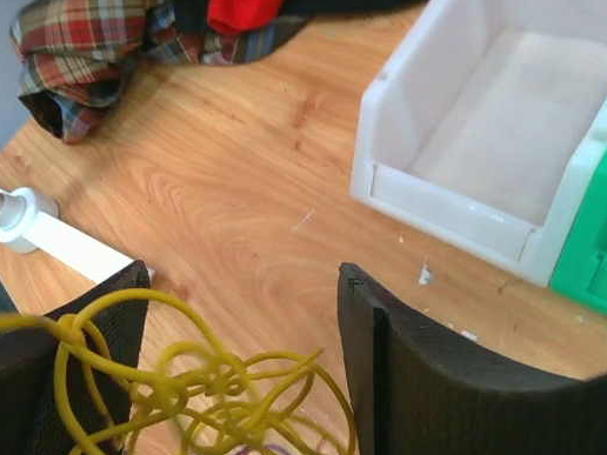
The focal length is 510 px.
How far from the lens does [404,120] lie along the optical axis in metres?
0.31

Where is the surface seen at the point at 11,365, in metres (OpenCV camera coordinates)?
(-0.044, 0.021, 0.072)

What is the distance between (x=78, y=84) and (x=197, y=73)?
0.11 meters

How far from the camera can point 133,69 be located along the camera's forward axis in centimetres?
51.4

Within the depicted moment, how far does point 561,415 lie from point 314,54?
414mm

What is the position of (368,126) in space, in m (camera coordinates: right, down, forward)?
(0.037, -0.058, 0.290)

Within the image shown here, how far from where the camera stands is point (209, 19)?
1.325ft

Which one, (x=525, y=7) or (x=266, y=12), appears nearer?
(x=525, y=7)

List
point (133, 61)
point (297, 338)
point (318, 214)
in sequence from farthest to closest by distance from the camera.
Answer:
1. point (133, 61)
2. point (318, 214)
3. point (297, 338)

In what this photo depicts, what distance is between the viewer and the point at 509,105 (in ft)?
1.10

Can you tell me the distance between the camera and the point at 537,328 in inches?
10.86

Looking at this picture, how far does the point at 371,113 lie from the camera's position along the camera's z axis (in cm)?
28.6

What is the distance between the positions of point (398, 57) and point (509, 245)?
120 millimetres

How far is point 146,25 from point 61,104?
4.26 inches

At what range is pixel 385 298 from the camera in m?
0.12

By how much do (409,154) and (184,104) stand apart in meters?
0.23

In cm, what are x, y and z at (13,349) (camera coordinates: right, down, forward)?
(-4.8, 2.0, 8.1)

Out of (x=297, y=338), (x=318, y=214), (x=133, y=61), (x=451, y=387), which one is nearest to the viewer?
(x=451, y=387)

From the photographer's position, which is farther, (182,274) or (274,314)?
(182,274)

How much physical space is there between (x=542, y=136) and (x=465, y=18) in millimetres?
87

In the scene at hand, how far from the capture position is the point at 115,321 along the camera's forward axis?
108 mm

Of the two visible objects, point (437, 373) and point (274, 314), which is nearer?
point (437, 373)

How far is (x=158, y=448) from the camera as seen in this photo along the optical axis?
0.33 m
